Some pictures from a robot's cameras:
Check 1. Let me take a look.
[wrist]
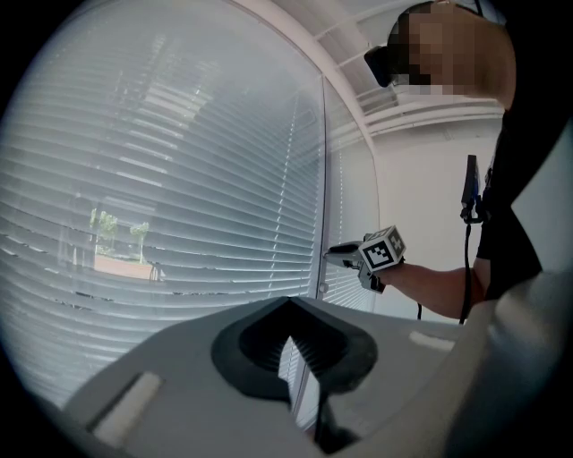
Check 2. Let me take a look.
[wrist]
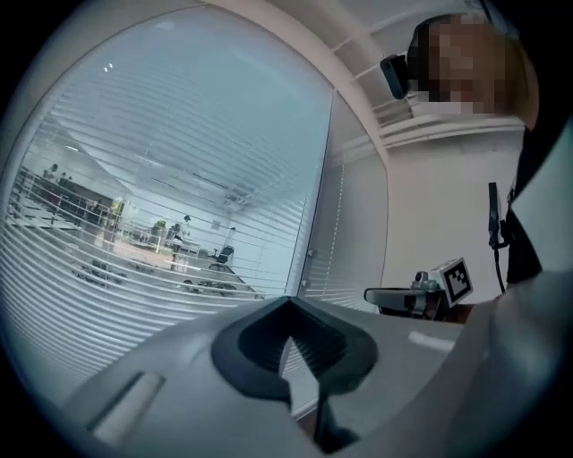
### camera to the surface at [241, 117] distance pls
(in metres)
0.349 meters

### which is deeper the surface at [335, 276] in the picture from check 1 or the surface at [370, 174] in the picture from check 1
The surface at [370, 174] in the picture from check 1

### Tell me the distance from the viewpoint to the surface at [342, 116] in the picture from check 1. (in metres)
0.802 meters

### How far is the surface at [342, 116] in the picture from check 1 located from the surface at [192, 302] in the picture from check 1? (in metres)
1.271 meters

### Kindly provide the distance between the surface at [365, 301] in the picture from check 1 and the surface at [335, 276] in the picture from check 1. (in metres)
0.666 meters

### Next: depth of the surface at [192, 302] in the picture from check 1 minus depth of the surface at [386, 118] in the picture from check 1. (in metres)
-1.157 meters

